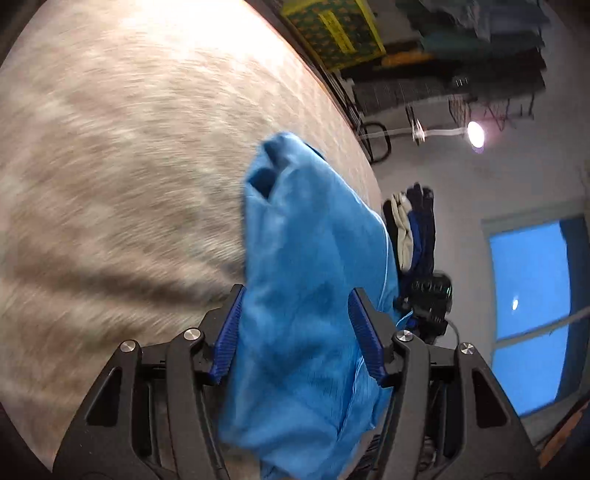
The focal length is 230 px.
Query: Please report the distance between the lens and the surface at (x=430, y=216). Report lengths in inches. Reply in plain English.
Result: Approximately 22.9 inches.
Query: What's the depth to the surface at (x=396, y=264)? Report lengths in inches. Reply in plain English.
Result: Roughly 23.8 inches.
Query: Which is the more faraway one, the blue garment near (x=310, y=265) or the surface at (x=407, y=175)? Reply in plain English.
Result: The surface at (x=407, y=175) sits farther back.
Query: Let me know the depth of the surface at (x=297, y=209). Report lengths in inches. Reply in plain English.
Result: Maybe 6.2 inches.
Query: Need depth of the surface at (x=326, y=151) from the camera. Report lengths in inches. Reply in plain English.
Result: 11.3 inches.
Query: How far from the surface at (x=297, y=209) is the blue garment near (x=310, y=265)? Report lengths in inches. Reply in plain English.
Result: It comes to 1.5 inches.
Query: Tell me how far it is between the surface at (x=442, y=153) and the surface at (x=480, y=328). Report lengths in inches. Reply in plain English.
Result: About 52.6 inches apart.
